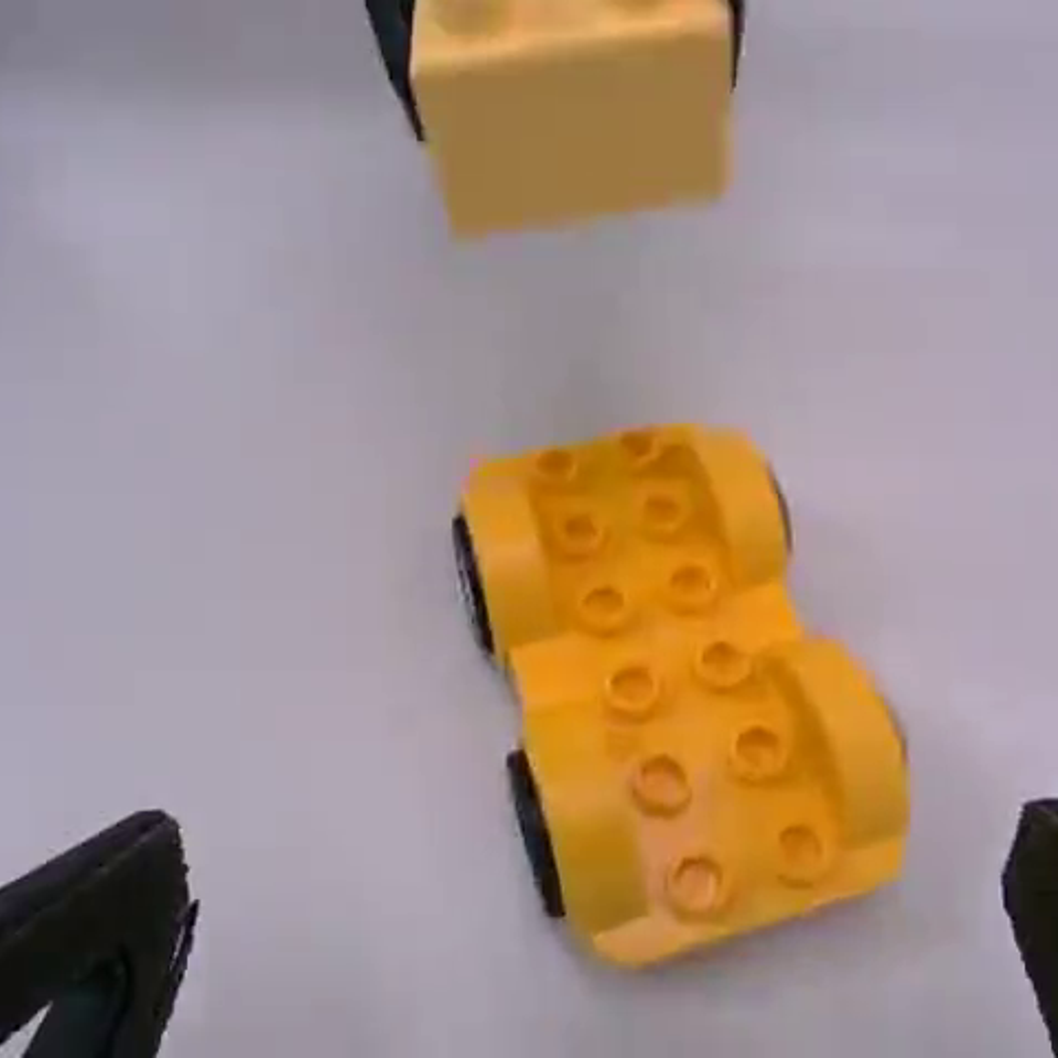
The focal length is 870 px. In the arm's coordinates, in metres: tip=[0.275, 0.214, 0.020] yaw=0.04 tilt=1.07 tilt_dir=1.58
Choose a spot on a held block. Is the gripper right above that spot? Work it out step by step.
Held block: pixel (578, 131)
Spot straight below the gripper: (590, 922)
Error right in the picture ≈ -0.004 m
Error up in the picture ≈ 0.059 m
Picture right, in the arm's axes = (cos(yaw), sin(yaw)) = (cos(0.04), sin(0.04)) = (0.999, 0.040)
Picture up, in the arm's axes = (-sin(yaw), cos(yaw)) = (-0.040, 0.999)
Move = error right · picture right + error up · picture up = -0.004 · (0.999, 0.040) + 0.059 · (-0.040, 0.999) = (-0.006, 0.059) m
Goal = tip + move = (0.275, 0.214) + (-0.006, 0.059) = (0.269, 0.273) m
Distance to move = √((-0.006)² + 0.059²) = 0.059 m
Lined up (within 0.02 m)? 0.059 ≥ 0.02, so no
